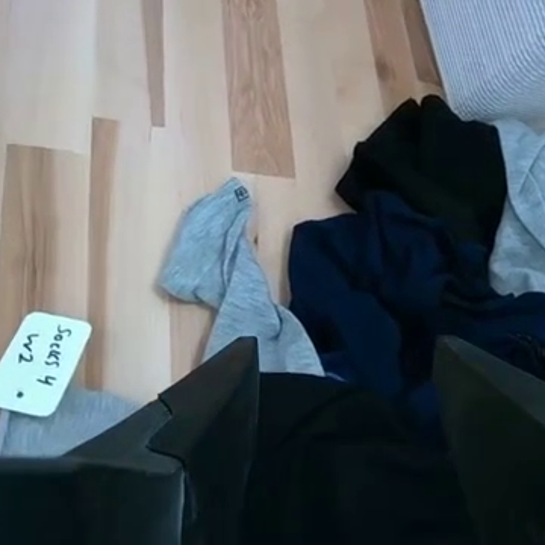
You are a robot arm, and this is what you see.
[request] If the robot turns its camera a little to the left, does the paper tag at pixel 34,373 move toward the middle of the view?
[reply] yes
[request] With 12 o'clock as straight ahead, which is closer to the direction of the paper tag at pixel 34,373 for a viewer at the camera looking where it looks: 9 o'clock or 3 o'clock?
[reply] 9 o'clock
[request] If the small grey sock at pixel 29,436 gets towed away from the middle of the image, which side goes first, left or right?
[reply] left
